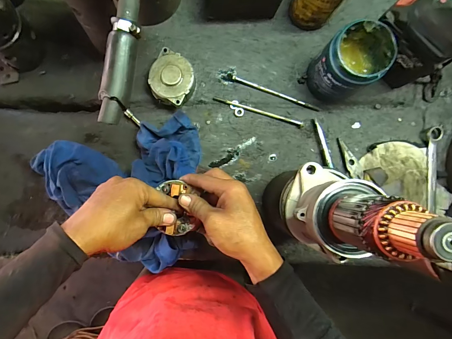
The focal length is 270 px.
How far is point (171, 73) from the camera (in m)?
0.457
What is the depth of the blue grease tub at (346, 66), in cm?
44.0
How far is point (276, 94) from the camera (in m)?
0.485
